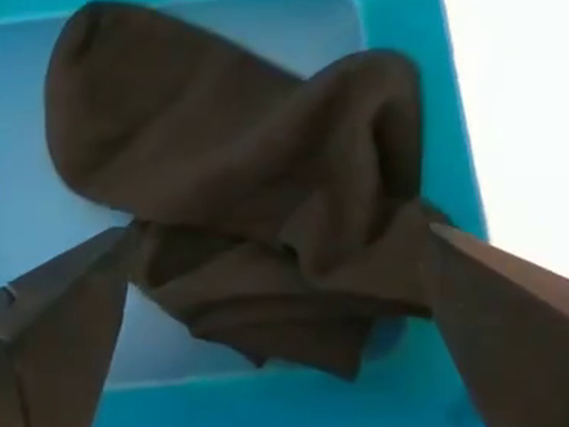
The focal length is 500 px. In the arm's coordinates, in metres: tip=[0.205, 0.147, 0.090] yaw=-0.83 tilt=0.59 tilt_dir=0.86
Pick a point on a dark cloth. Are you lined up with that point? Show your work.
Dark cloth: pixel (249, 174)
Spot straight below the gripper: (280, 264)
Gap right in the picture ~ -0.011 m
Gap up in the picture ~ 0.033 m
Picture right, in the arm's axes = (cos(yaw), sin(yaw)) = (cos(-0.83), sin(-0.83)) = (0.675, -0.738)
Picture up, in the arm's axes = (-sin(yaw), cos(yaw)) = (0.738, 0.675)
Move = gap right * picture right + gap up * picture up = -0.011 * (0.675, -0.738) + 0.033 * (0.738, 0.675) = (0.017, 0.030) m
Target = tip + move = (0.205, 0.147) + (0.017, 0.030) = (0.222, 0.177) m
Length of the move = sqrt(0.017**2 + 0.030**2) = 0.034 m
Lined up (within 0.02 m)? 0.034 >= 0.02, so no
